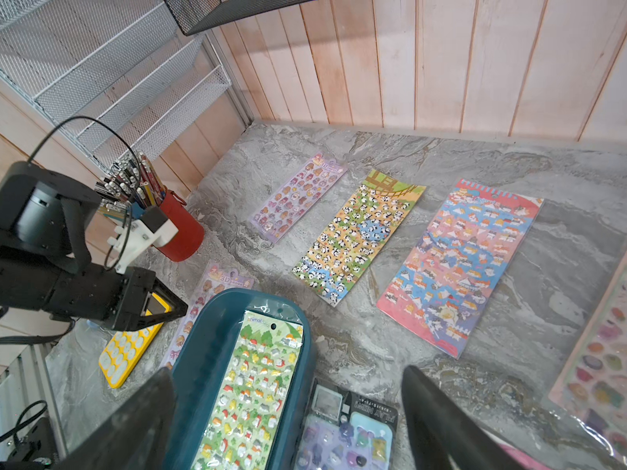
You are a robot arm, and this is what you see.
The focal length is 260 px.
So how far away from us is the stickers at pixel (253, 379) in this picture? 34.5 cm
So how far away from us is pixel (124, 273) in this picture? 28.4 cm
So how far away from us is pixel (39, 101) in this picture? 40.7 cm
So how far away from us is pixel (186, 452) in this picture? 31.6 cm
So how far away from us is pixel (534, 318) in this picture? 29.5 cm
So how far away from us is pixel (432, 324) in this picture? 31.8 cm
